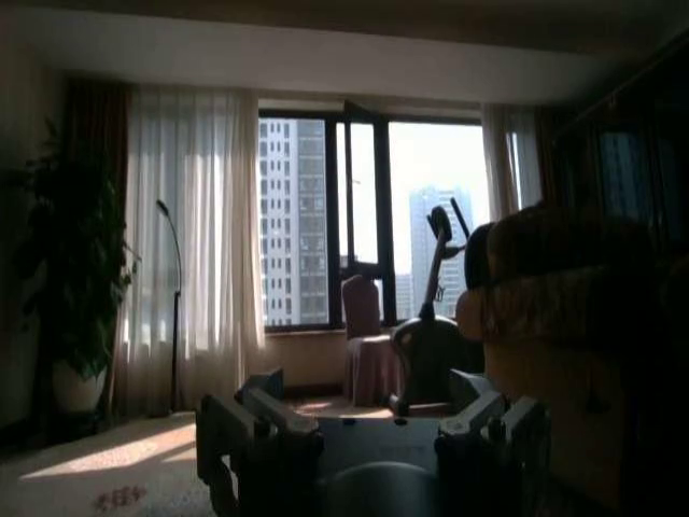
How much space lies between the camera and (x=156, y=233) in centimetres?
337.5

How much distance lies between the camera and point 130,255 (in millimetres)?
2950

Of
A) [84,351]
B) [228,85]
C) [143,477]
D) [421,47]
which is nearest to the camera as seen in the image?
[143,477]

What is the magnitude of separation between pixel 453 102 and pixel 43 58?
392.1 cm

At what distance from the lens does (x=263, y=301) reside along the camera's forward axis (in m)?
3.617

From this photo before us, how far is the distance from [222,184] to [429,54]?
7.109 ft

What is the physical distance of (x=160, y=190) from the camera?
11.236ft

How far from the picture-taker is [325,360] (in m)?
3.533

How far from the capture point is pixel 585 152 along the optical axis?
387.7 cm

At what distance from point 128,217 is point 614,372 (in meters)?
3.720

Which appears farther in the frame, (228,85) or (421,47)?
(228,85)

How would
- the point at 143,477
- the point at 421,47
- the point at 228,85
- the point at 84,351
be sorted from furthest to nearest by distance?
the point at 228,85, the point at 421,47, the point at 84,351, the point at 143,477

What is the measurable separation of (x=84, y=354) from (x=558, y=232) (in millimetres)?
3121

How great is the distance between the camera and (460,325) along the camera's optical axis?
195.8 centimetres

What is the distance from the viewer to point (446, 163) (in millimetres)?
4149

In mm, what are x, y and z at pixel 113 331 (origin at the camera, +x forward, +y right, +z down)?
(3086, -2079, 451)

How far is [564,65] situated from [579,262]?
217.8 cm

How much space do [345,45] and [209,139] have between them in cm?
158.3

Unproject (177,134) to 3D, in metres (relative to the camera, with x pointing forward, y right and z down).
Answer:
(3.505, -1.721, -0.969)

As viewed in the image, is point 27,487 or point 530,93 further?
point 530,93

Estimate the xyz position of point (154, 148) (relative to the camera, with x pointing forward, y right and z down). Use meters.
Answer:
(3.457, -1.922, -0.852)

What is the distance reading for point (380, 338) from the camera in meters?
3.141

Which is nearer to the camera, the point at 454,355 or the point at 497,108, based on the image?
the point at 454,355
